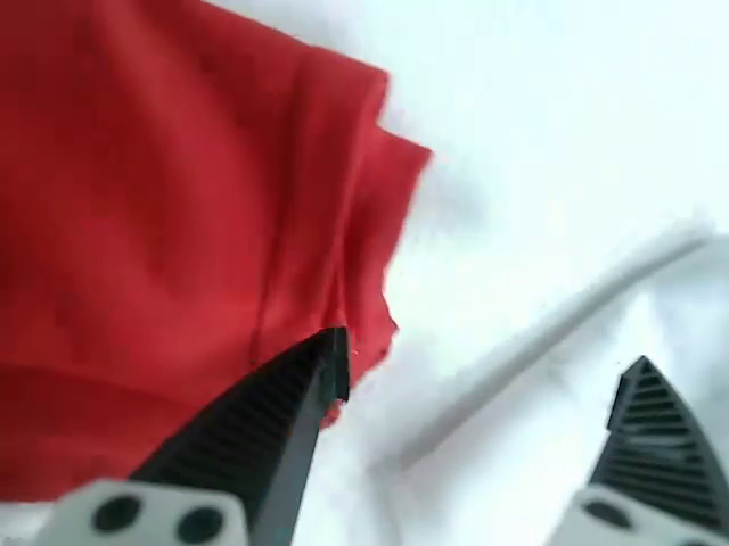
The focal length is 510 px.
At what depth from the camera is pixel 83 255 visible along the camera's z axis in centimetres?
13.6

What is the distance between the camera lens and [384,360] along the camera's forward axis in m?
0.165

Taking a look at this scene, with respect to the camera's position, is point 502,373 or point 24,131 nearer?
point 24,131

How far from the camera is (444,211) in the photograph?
0.157 meters

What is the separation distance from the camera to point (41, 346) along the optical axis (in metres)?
0.139

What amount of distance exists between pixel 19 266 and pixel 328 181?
8.3 centimetres

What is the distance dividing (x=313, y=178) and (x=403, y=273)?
42mm

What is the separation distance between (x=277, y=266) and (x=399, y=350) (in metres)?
0.049

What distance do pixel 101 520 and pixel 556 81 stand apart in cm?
15.2

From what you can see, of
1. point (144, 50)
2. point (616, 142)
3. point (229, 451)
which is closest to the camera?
point (229, 451)

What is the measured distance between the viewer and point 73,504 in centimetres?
7.1

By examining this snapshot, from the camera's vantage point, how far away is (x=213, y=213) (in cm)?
14.0

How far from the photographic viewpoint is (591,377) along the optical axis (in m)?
0.169

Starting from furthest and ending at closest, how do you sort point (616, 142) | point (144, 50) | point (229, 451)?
point (616, 142) → point (144, 50) → point (229, 451)

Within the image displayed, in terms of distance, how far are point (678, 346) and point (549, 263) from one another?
50mm

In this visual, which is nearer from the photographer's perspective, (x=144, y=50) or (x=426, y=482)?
(x=144, y=50)

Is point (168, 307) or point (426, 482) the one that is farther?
point (426, 482)

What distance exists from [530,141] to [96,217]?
0.124 m

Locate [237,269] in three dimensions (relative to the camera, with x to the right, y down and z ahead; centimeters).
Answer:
(-3.9, -0.1, 14.5)

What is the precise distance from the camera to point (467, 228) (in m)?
0.159

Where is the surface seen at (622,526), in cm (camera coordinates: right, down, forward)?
(3.4, 3.5, 7.1)

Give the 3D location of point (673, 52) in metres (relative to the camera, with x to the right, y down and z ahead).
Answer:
(0.089, -0.066, 0.154)

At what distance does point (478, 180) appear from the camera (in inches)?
6.16
